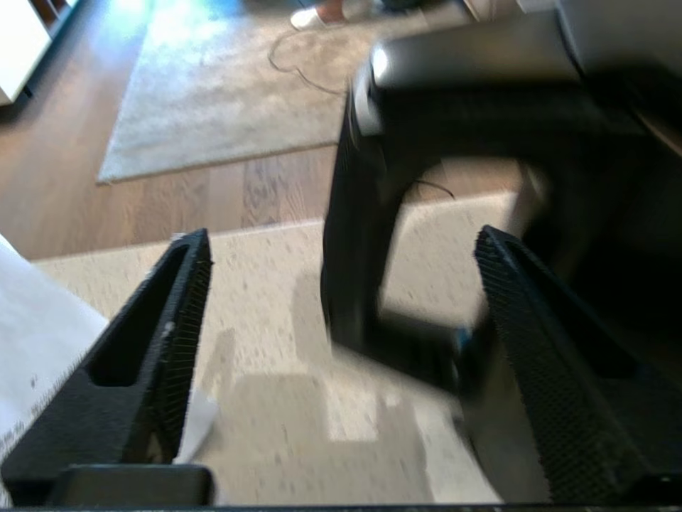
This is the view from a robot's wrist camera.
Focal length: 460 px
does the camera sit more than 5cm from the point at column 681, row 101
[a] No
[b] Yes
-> b
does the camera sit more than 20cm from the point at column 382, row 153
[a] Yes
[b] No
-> b
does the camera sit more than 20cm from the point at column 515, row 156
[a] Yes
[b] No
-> b
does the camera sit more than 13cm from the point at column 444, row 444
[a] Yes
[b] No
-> a
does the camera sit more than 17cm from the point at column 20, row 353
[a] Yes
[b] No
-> a
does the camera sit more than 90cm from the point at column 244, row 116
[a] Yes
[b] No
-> a
